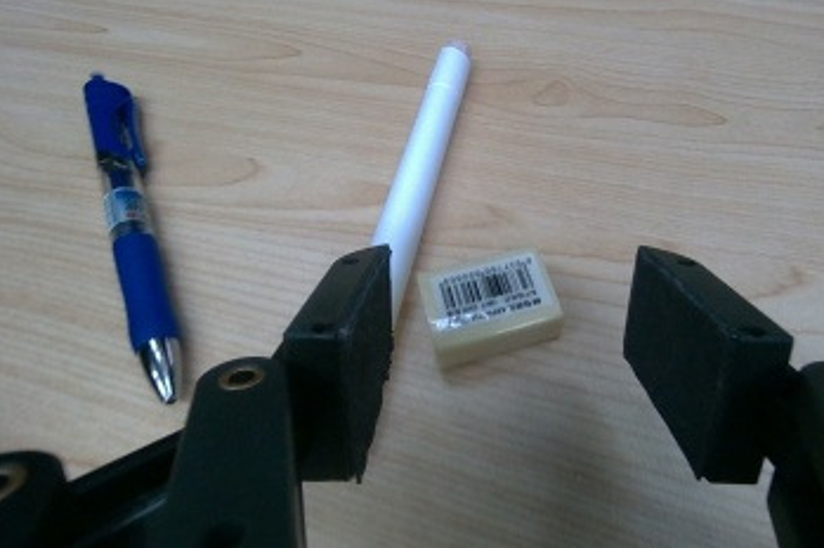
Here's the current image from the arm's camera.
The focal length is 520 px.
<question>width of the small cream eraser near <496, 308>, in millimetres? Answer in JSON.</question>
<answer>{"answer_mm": 31}</answer>
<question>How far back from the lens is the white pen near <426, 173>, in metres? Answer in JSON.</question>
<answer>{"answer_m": 0.154}</answer>
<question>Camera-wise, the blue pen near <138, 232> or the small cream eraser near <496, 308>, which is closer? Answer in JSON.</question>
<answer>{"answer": "small cream eraser"}</answer>
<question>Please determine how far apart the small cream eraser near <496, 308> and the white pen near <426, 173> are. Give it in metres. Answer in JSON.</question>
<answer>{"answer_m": 0.052}</answer>
